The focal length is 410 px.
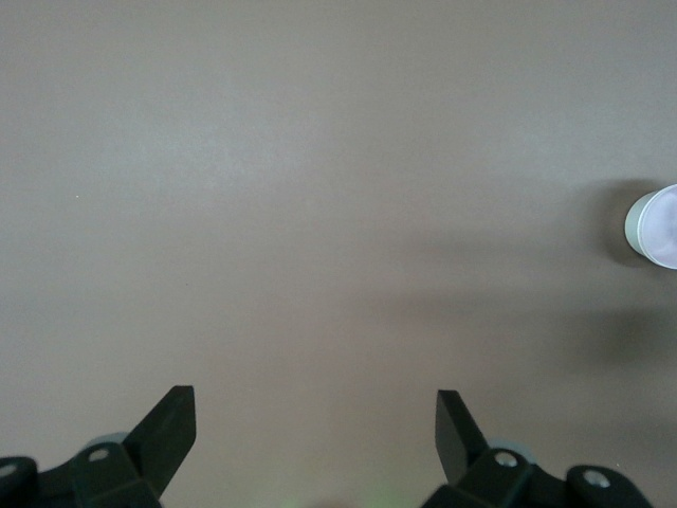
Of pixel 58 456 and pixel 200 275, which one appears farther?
pixel 58 456

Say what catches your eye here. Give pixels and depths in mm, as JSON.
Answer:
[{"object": "pale bowl", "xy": [654, 227], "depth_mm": 556}]

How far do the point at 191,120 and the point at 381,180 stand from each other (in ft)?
0.945

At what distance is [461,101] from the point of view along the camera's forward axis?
1.922 feet

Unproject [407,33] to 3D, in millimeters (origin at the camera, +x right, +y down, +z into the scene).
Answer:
(93, -316, 572)

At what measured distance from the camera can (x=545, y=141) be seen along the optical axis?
0.593m

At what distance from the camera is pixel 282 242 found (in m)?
0.617

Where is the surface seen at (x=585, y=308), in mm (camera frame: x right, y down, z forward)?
(376, 77, 627)

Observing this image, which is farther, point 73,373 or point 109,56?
point 73,373

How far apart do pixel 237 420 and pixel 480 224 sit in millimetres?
490

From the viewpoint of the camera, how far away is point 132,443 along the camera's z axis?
11.5cm

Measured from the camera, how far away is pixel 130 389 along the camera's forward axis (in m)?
0.652

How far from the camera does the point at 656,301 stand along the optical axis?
624 millimetres

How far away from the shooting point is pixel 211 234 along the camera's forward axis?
2.019 ft

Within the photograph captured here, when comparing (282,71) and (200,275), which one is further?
(200,275)

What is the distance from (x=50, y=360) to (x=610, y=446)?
907 mm

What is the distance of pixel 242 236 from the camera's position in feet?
2.020

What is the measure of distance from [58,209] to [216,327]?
294 mm
